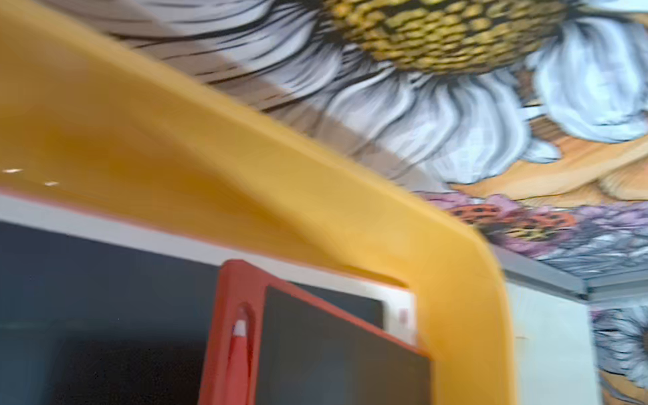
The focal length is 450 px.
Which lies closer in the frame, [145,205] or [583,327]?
[145,205]

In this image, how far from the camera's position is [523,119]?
0.805ft

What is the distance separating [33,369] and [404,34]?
18.5 cm

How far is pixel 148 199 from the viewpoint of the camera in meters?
0.21

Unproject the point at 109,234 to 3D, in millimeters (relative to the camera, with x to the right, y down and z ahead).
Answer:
(-87, 14, 197)

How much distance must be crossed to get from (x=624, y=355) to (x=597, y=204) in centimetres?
37.7

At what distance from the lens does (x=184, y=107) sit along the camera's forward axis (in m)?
0.17

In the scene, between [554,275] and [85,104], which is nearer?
[85,104]

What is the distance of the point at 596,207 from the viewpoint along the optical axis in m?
0.35

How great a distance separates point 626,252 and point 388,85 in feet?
1.32

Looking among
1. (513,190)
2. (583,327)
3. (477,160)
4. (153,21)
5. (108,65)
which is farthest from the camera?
(583,327)

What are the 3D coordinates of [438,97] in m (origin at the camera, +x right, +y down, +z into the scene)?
(0.059, -0.049, 0.231)

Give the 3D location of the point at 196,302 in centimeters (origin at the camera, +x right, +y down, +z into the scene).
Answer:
(-5.8, 4.4, 21.2)

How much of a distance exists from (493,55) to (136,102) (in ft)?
0.48

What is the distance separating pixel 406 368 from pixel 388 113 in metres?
0.13

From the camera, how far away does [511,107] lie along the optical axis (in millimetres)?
236

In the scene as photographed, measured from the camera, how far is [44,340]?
0.562ft

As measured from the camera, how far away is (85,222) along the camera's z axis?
192mm

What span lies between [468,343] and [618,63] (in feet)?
0.53

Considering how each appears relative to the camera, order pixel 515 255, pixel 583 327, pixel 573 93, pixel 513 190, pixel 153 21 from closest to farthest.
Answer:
pixel 153 21 < pixel 573 93 < pixel 513 190 < pixel 515 255 < pixel 583 327

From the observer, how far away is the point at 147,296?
0.651 feet

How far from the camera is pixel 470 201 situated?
0.35 meters

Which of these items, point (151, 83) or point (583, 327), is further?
point (583, 327)
